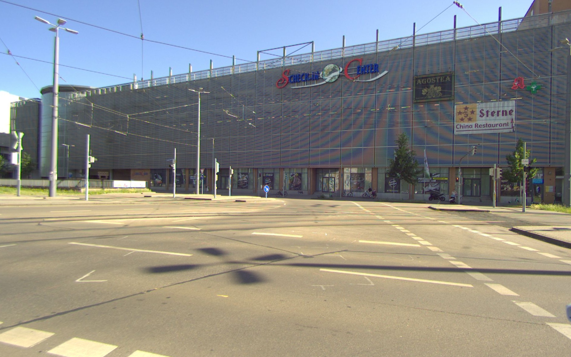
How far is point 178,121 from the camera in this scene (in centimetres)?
6424

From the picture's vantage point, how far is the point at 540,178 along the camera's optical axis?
40050 mm

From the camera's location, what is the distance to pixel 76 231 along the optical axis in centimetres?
772

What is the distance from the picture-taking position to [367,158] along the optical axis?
159ft

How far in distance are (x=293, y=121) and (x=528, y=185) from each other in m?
34.8

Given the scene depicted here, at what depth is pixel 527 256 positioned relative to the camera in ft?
21.2

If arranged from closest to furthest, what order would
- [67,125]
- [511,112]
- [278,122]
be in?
[511,112]
[278,122]
[67,125]

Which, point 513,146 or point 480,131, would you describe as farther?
point 480,131

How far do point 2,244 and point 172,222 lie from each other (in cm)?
449

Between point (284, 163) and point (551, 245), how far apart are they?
46.6 meters

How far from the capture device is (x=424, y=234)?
29.3 feet

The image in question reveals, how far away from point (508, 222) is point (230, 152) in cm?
5041

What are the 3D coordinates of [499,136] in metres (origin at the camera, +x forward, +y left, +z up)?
(41.60, -28.85, 5.45)

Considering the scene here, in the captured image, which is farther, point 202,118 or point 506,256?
point 202,118

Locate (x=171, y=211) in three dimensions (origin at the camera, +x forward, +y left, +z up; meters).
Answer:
(13.67, 5.11, -1.43)

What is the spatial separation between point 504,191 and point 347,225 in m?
41.6

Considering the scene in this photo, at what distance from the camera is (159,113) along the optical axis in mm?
65387

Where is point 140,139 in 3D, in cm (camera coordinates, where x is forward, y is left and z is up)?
(6844, 3231, 827)

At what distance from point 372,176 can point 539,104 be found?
891 inches

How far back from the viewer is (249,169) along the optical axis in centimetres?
5725

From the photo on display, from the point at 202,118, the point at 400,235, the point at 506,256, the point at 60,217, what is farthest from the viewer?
the point at 202,118

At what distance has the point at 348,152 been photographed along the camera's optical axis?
49366mm

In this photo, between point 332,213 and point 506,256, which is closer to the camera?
point 506,256
